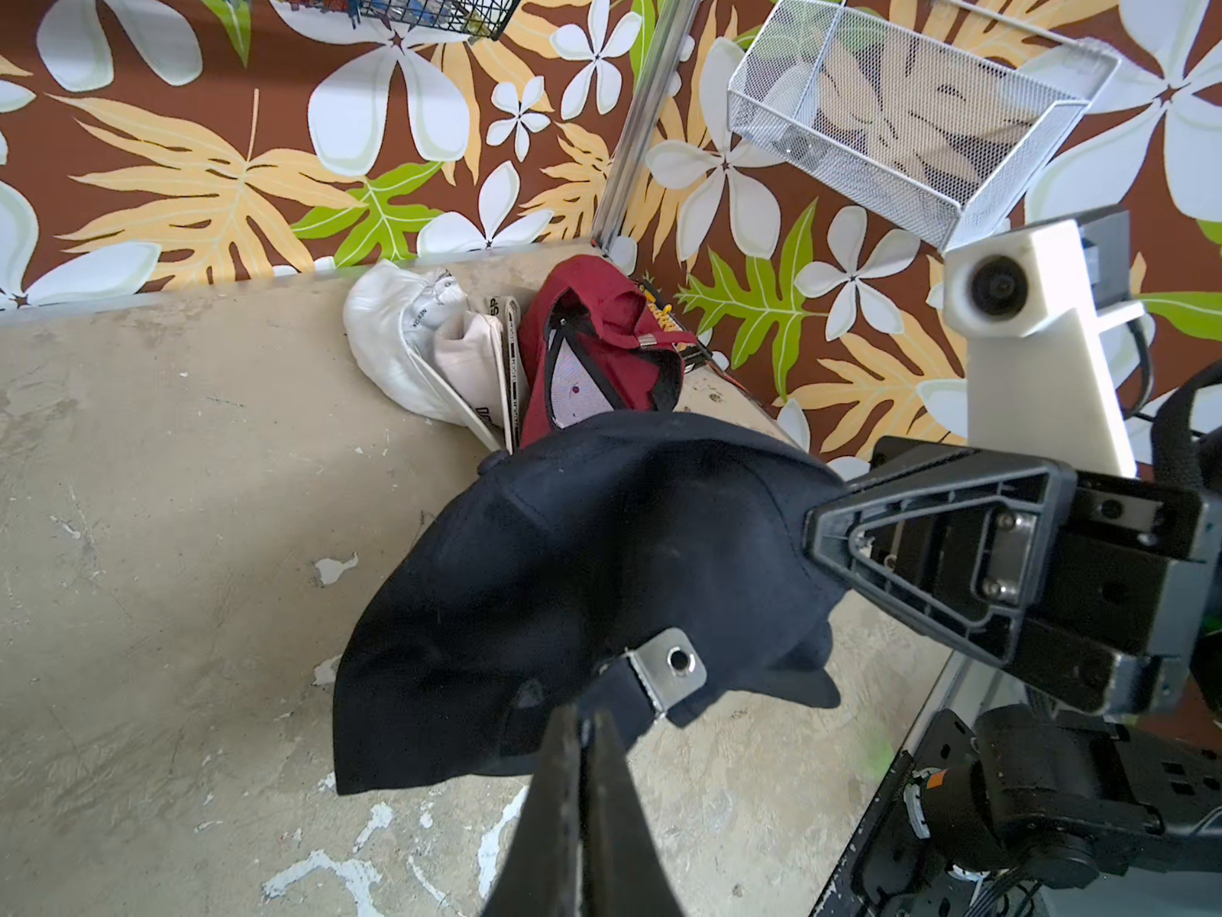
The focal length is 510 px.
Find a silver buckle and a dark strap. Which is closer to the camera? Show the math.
Silver buckle: at (668, 666), depth ~ 13.8 cm
Dark strap: at (1178, 460), depth ~ 19.2 cm
Compare the depths: 13.8 < 19.2
Closer: silver buckle
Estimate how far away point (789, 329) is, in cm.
71.2
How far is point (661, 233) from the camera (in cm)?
82.8
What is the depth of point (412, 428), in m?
0.497
